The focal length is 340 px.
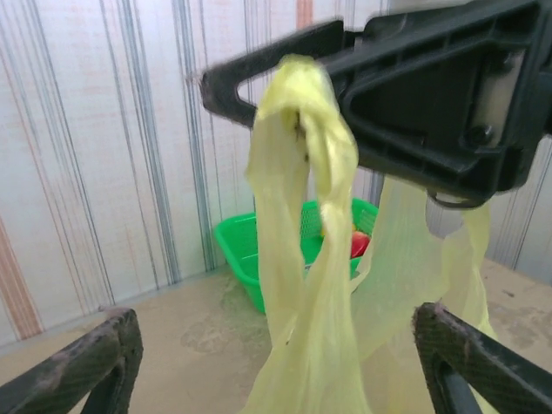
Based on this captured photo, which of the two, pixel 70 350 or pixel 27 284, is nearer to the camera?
pixel 70 350

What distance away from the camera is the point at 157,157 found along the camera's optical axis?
0.63m

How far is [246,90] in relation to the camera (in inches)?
27.03

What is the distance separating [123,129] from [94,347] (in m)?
0.58

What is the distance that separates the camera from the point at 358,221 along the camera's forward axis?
808mm

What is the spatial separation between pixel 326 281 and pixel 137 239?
632 mm

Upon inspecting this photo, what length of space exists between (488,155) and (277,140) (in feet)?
0.24

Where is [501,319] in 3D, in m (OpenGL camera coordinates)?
(0.396, -0.197, -0.594)

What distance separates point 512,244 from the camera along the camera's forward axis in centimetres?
77.2

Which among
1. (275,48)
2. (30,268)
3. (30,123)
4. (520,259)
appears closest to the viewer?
(275,48)

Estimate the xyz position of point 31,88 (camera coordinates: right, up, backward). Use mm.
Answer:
(-360, 174, -488)

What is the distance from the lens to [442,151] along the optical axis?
11.7cm

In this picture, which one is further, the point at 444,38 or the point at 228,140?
the point at 228,140

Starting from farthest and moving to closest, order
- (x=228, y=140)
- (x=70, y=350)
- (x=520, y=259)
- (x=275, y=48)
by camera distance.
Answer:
(x=520, y=259) → (x=228, y=140) → (x=275, y=48) → (x=70, y=350)

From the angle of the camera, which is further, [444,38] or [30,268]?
[30,268]

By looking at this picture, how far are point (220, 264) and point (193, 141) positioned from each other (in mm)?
291

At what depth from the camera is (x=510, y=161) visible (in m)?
0.12

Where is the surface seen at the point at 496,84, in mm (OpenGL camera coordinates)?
(70, 39, -107)

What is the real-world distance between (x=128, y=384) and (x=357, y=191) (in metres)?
0.94

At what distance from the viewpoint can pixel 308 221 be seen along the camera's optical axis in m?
0.83

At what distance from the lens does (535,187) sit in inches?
28.01

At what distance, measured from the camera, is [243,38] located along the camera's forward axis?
0.65m

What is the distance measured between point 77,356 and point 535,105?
0.493ft
